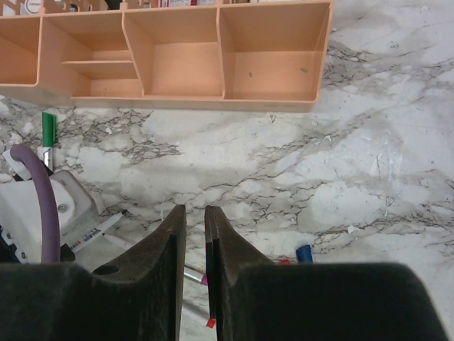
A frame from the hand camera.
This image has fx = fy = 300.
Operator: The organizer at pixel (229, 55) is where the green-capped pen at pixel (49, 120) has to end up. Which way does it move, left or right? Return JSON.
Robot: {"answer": "right"}
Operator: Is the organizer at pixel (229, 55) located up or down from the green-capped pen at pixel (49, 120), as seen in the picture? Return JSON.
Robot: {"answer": "up"}
